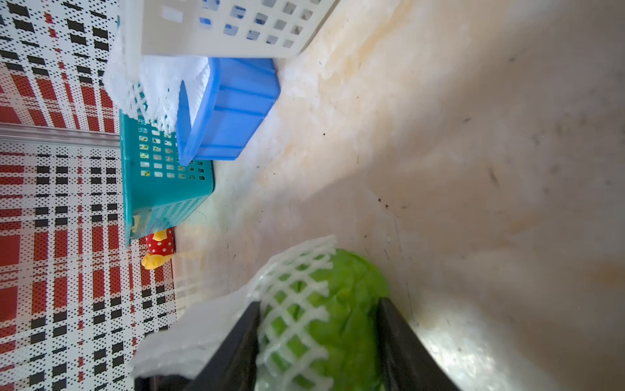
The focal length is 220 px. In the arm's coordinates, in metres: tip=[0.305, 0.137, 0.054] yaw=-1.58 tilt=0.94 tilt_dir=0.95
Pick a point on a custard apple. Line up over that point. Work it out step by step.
Custard apple: at (355, 305)
Where the gripper would land: (316, 317)
Offset right in the image ≈ 0.018 m
Offset up in the image ≈ 0.010 m
Image right, in the arm's axes = (cos(yaw), sin(yaw)) = (cos(-1.58), sin(-1.58)) = (-0.009, -1.000)
Image up, in the arm's axes = (-sin(yaw), cos(yaw)) = (1.000, -0.009)
Move = offset right × image right + offset up × image up = 0.018 × (-0.009, -1.000) + 0.010 × (1.000, -0.009) = (0.010, -0.018) m
Target = tip + move = (0.305, 0.137) + (0.010, -0.018) = (0.315, 0.119) m
Distance to move = √(0.010² + (-0.018)²) = 0.021 m
Lined up already (within 0.02 m)? 0.021 ≥ 0.02, so no
